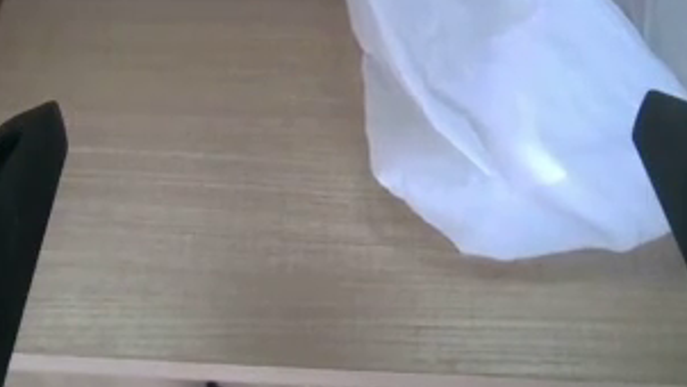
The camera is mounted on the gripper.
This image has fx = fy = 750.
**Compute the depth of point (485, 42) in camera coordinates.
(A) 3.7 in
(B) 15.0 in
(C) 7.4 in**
B

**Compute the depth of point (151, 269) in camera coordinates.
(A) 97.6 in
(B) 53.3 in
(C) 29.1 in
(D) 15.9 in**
D

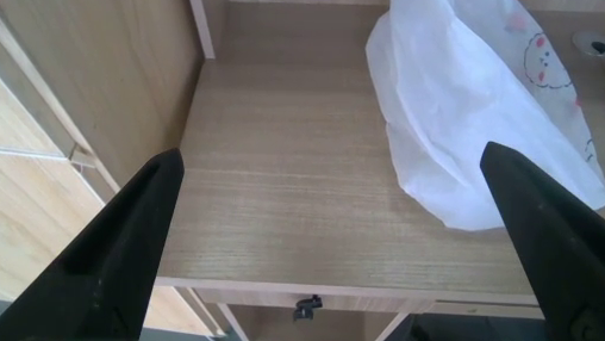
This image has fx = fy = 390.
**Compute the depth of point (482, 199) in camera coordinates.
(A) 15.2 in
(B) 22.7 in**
A

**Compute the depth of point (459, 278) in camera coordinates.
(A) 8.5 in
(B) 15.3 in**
B

